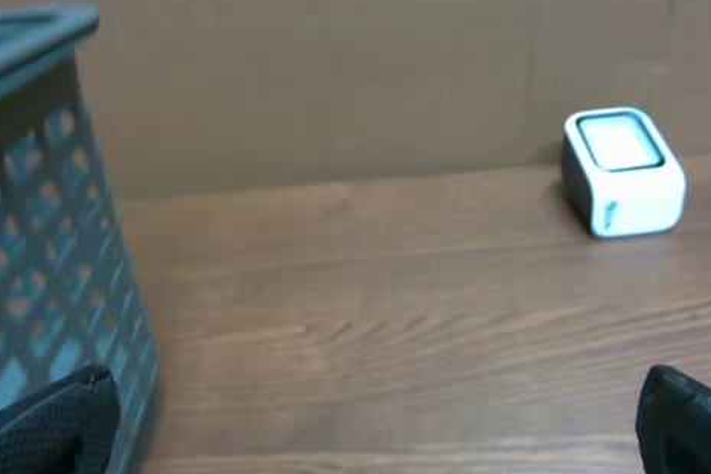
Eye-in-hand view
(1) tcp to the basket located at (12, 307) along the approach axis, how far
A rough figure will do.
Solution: 9 cm
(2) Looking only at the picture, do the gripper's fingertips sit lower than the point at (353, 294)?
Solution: Yes
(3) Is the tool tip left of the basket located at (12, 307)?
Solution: No
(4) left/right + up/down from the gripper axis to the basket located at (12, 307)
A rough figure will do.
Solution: Left 15 cm, down 5 cm
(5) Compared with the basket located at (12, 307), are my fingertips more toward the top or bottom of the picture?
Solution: Bottom
